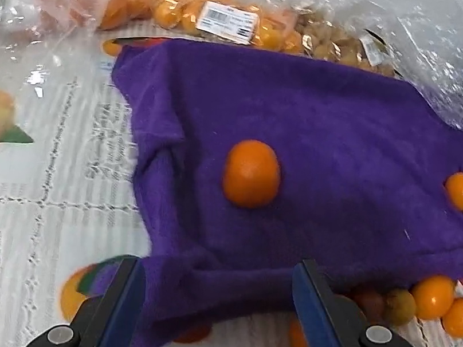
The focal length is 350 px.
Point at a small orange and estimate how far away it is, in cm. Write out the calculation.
Location: (251, 179)
Edges: (251, 140), (251, 208)
Apparent size = 208 - 140 = 68 px
True size ≈ 4.1 cm
Depth = focal length · true size / apparent size = 350 · 4.1 / 68 = 21.1 cm
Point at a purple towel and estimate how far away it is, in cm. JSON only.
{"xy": [366, 156], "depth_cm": 29.0}
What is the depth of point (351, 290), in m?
0.189
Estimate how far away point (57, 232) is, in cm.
19.1
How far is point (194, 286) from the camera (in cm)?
15.3
